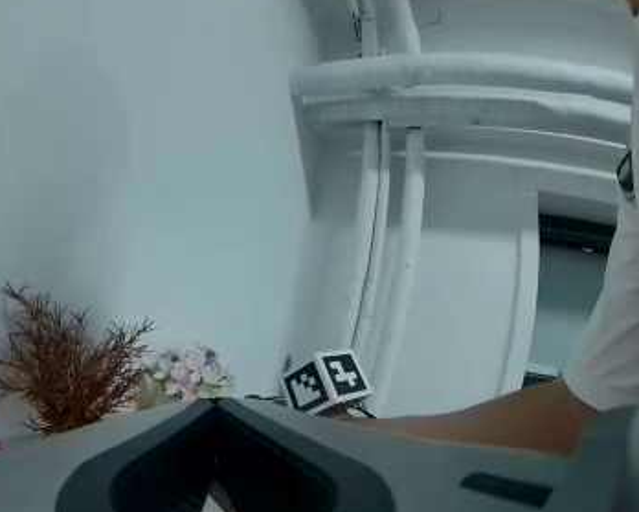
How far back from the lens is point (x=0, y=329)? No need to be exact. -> 0.21 metres
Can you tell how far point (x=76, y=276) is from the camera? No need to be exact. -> 0.33 metres
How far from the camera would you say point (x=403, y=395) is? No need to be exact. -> 1.29 metres
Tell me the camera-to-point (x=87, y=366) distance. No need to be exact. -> 0.28 metres
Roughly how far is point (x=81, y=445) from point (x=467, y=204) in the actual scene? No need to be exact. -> 1.62 metres
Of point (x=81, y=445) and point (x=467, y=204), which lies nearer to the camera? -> Point (x=81, y=445)
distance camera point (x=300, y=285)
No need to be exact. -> 1.51 metres
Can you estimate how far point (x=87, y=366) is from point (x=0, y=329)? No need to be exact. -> 0.15 metres
